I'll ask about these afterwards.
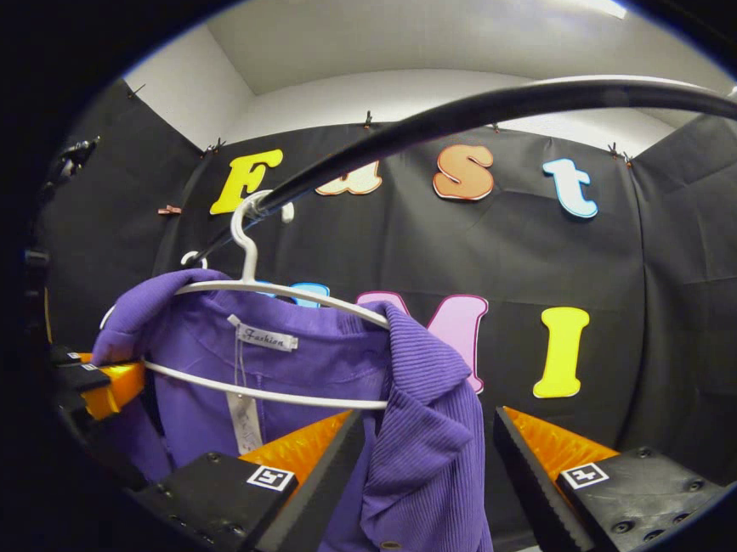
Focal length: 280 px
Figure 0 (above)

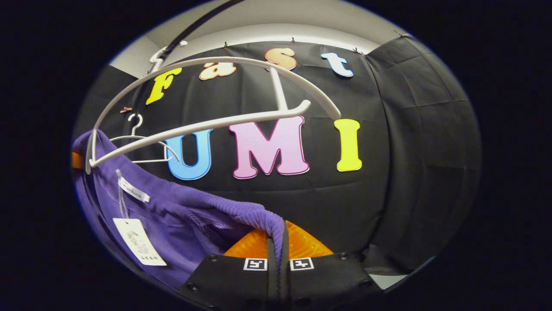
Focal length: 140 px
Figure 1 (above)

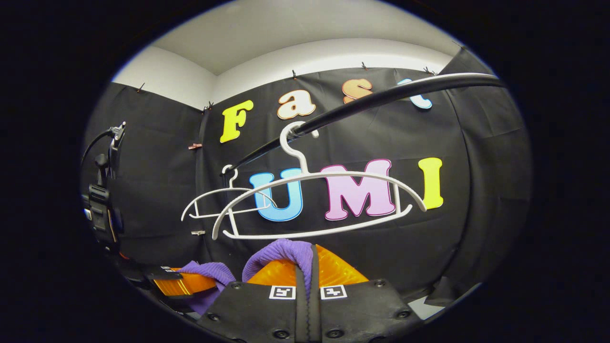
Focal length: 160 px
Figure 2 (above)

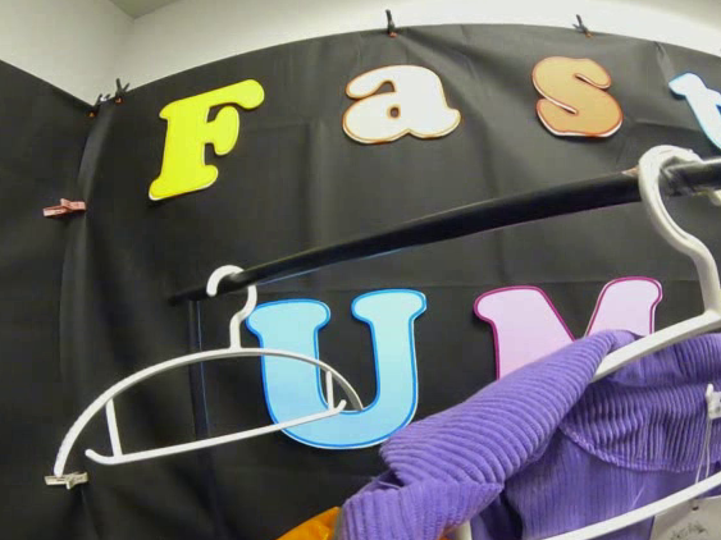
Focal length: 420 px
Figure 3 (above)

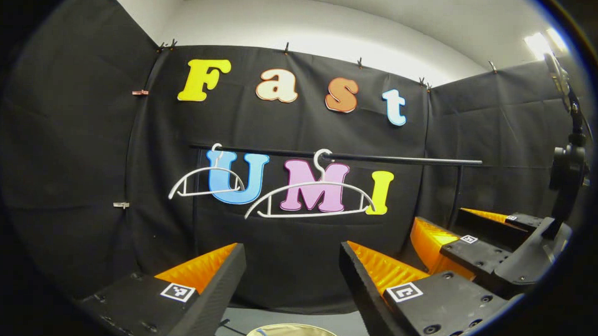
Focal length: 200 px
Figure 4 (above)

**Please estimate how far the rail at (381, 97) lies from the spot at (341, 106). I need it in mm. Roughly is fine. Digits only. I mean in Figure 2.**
52

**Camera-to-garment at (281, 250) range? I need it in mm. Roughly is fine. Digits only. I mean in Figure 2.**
113

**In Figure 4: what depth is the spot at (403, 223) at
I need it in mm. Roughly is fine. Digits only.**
1148

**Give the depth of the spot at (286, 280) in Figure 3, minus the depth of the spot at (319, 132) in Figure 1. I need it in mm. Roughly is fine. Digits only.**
146

